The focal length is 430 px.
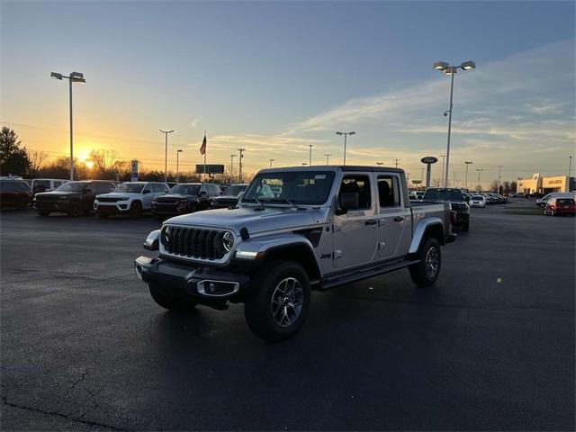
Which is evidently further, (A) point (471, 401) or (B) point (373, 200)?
(B) point (373, 200)

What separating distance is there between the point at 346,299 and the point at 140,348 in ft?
10.8

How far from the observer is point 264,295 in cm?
453

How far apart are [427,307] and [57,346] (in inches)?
189

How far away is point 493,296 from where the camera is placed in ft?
23.2

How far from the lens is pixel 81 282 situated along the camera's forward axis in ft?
25.0

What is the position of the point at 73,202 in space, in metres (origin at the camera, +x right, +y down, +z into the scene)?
(-10.71, -0.65, 21.66)

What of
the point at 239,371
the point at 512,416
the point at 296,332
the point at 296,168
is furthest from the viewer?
the point at 296,168

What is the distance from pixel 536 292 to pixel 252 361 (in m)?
5.51

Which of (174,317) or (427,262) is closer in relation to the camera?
(174,317)

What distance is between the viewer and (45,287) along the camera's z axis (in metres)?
7.18

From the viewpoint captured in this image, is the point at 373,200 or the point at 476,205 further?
the point at 476,205

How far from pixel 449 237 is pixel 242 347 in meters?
5.41

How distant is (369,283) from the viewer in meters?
7.84

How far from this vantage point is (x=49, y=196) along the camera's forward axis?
21.3 metres

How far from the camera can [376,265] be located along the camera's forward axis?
254 inches

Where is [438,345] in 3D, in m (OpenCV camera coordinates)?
(1.66, 1.42, 4.77)

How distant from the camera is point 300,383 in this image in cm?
380

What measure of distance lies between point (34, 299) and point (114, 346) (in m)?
2.61

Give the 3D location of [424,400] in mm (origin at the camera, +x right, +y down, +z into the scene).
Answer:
(1104, 1498, 3516)

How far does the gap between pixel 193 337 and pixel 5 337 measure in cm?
208

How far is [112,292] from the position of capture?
6934 millimetres

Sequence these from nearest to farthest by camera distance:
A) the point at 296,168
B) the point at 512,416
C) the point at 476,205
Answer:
1. the point at 512,416
2. the point at 296,168
3. the point at 476,205
